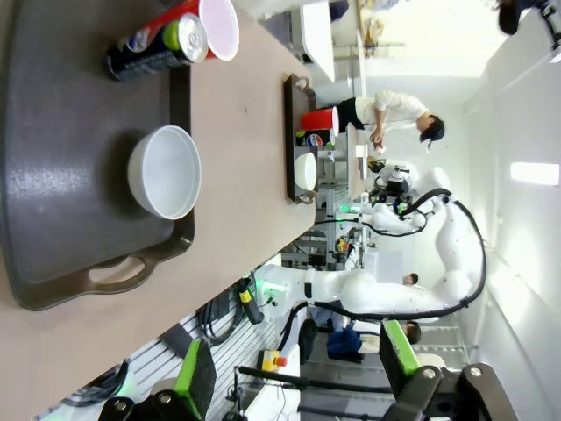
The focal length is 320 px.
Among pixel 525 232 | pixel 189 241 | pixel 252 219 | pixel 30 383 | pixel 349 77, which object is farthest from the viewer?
pixel 349 77

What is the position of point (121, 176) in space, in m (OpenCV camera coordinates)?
(-0.186, -0.050, 0.356)

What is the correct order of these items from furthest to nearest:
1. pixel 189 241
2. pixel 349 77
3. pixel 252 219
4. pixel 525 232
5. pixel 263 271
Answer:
pixel 349 77 > pixel 525 232 > pixel 263 271 > pixel 252 219 > pixel 189 241

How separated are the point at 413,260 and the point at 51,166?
177.11 inches

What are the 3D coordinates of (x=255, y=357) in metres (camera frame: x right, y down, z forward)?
(-0.066, 0.508, 1.080)

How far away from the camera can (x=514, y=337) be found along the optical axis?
2679mm

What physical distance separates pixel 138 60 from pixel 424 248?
4.43 metres

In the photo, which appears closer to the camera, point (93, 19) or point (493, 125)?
point (93, 19)

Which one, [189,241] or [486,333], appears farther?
[486,333]

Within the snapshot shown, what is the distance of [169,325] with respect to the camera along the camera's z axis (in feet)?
1.48

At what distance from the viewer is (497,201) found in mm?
3456

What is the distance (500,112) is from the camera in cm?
322.9

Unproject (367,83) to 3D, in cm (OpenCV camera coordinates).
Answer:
(137.6, -195.7, 424.4)

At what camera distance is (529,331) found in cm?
240.2

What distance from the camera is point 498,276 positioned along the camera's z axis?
3.31m

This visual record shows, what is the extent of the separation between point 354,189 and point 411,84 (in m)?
2.66

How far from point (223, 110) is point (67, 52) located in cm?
34.8

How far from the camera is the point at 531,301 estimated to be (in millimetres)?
2468

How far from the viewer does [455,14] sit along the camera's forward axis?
2.77 m

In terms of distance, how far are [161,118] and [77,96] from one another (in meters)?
0.15

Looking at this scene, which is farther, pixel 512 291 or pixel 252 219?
pixel 512 291

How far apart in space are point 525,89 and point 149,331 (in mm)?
4014

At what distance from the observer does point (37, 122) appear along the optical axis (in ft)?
0.77
